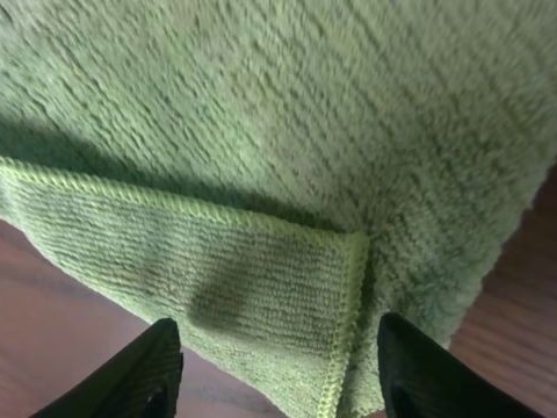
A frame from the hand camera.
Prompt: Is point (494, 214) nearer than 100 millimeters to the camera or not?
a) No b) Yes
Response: b

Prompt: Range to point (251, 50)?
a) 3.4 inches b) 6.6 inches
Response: a

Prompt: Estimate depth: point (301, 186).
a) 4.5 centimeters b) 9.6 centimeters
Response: b

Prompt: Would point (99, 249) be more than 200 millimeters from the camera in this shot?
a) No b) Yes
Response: a

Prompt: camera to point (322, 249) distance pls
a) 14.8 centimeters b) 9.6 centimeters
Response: b

